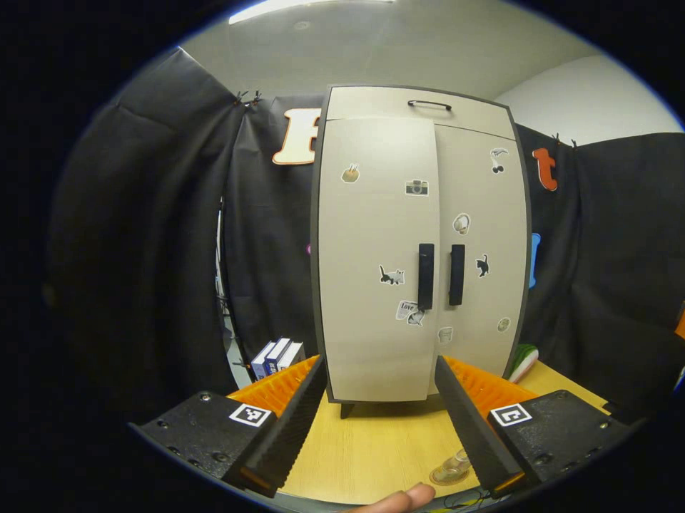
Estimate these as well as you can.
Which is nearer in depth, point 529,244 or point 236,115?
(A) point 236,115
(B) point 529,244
(B) point 529,244
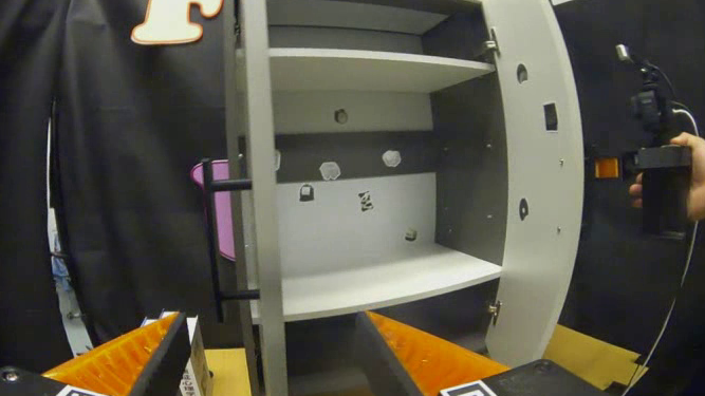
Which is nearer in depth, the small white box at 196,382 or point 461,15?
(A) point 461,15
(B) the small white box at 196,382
(B) the small white box at 196,382
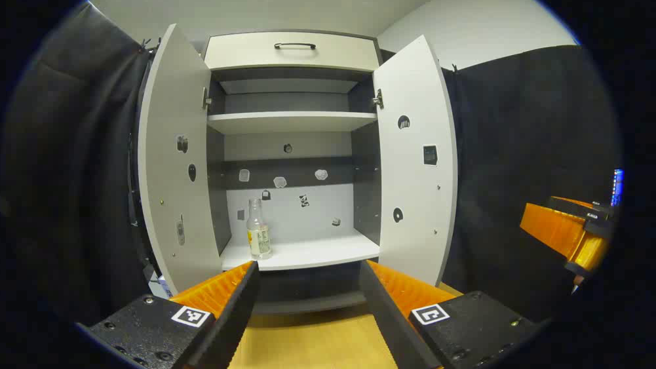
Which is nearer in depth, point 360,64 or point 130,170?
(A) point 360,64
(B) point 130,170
(A) point 360,64
